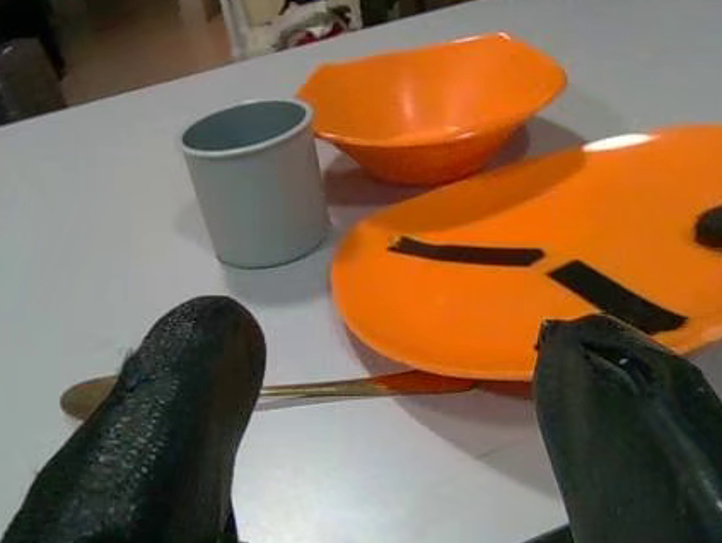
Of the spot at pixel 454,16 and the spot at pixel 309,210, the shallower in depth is the spot at pixel 309,210.
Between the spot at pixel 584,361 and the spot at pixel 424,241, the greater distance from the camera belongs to the spot at pixel 424,241.
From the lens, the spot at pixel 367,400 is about 31.9 cm away.
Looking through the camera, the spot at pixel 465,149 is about 45.1 cm away.
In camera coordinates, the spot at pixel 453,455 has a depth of 28.7 cm.
